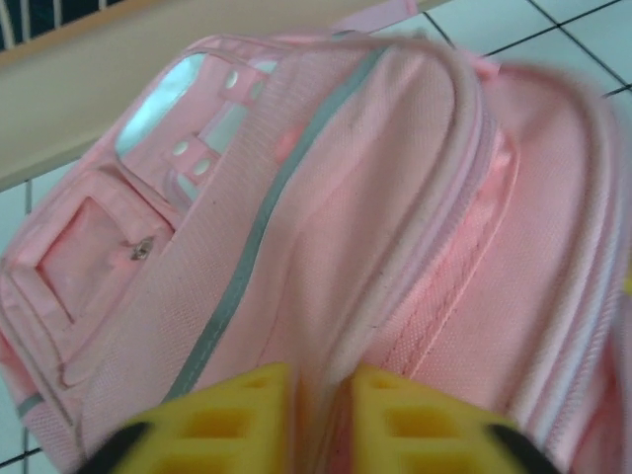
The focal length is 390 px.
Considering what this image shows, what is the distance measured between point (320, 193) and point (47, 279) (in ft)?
0.809

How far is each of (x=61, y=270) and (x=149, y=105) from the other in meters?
0.151

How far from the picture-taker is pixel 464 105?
116mm

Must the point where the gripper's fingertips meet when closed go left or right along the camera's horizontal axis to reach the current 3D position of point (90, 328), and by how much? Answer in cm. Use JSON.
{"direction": "left", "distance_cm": 14.5}

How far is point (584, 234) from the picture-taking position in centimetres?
11.0

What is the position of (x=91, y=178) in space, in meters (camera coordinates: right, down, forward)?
(-0.172, -0.047, 0.300)

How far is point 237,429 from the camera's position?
73mm

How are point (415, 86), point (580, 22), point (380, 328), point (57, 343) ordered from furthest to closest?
1. point (580, 22)
2. point (57, 343)
3. point (415, 86)
4. point (380, 328)

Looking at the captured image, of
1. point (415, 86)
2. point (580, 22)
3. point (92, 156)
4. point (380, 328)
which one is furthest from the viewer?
point (580, 22)

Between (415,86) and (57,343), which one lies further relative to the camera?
(57,343)

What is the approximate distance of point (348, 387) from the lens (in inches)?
3.43

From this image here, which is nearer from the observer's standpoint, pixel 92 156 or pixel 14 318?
pixel 14 318

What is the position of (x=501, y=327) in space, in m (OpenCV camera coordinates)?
(0.052, 0.024, 0.108)

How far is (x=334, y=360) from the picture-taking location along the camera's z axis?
9.4cm

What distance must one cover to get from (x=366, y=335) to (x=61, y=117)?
1.578ft

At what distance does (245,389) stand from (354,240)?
0.180 feet

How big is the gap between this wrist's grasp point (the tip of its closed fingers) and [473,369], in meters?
0.043

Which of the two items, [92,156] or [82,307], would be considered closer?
[82,307]

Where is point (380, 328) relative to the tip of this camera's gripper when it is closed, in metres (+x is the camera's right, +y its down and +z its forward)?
(0.015, -0.012, 0.003)

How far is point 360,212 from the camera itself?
0.394 ft

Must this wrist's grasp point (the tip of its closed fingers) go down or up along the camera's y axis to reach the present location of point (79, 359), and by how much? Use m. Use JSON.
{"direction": "down", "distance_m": 0.041}

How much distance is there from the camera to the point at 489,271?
116 millimetres

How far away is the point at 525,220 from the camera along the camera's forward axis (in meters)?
0.120

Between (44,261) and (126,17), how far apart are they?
0.251m

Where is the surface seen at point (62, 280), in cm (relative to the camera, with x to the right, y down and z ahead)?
(-17.9, 3.0, 27.6)

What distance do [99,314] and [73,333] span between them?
0.83 inches

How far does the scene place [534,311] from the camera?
107 millimetres
